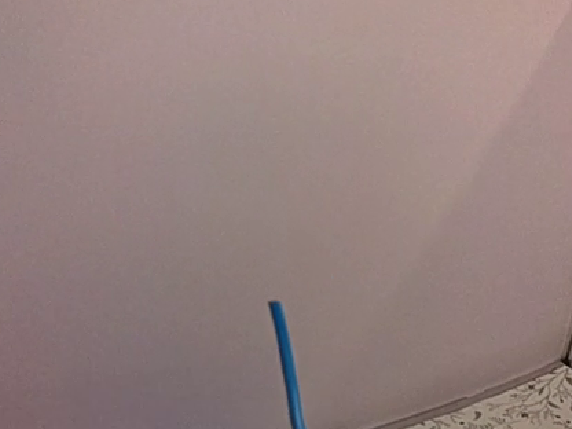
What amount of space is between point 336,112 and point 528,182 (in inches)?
14.86

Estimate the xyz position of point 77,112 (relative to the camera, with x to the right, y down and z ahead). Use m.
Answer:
(-0.241, -0.118, 0.497)

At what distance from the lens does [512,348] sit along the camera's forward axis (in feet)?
2.683

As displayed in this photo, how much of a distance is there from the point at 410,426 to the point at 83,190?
64.1 cm

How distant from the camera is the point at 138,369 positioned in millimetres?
597

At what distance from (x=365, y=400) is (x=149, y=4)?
667 millimetres

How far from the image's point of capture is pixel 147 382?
606mm

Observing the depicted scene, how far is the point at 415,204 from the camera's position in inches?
26.04

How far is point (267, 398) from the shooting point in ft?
2.204

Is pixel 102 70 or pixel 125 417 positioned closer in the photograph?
pixel 102 70

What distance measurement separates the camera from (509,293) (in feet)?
2.532

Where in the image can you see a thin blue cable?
(293,388)

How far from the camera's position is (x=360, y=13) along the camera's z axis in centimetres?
56.3

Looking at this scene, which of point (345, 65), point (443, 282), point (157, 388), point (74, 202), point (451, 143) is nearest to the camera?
point (74, 202)

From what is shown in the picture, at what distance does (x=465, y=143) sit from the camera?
66.1 cm

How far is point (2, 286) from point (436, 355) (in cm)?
68.1

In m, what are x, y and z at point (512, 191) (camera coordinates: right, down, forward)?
(0.373, -0.040, 0.714)

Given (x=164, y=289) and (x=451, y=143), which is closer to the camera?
(x=164, y=289)
